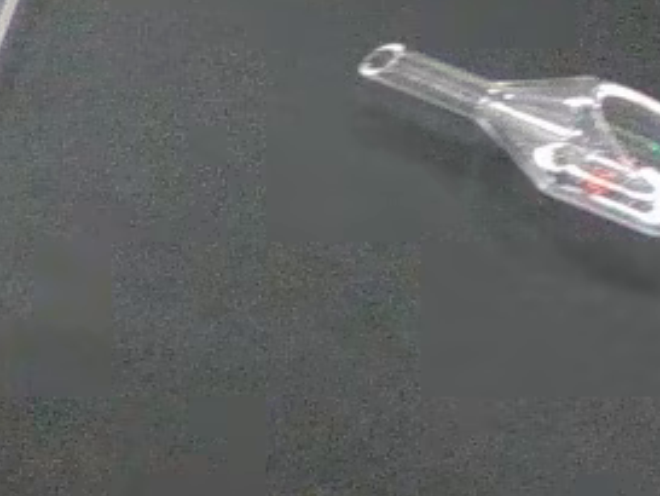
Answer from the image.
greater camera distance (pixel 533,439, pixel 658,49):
Pixel 658,49
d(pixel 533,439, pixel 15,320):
131mm
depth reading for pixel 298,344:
374mm
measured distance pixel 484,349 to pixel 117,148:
111mm
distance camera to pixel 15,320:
362mm
